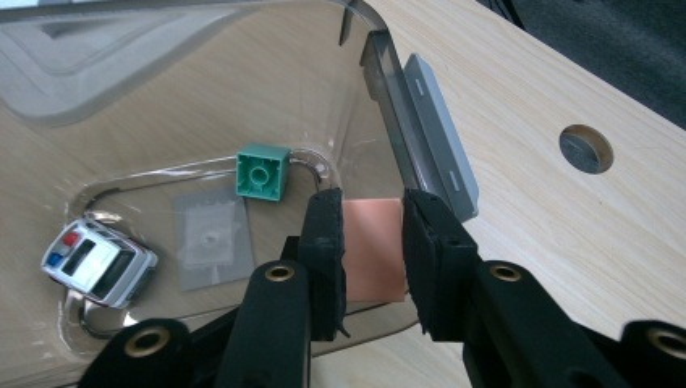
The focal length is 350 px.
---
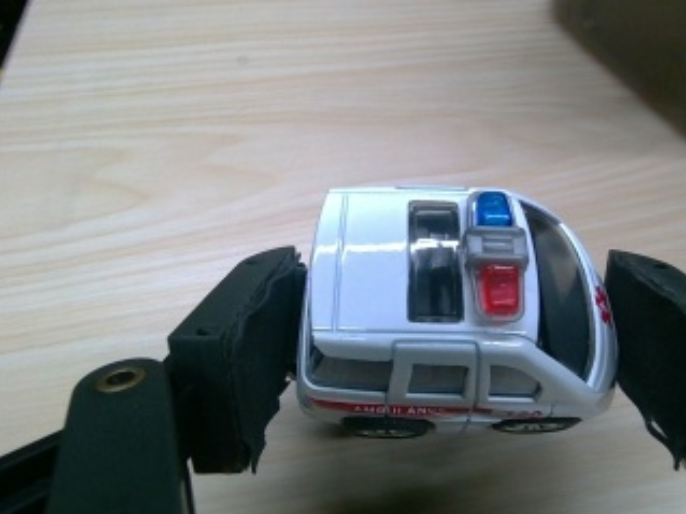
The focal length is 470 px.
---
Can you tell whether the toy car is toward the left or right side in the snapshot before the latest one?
Left
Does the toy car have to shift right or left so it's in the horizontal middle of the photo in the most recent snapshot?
Left
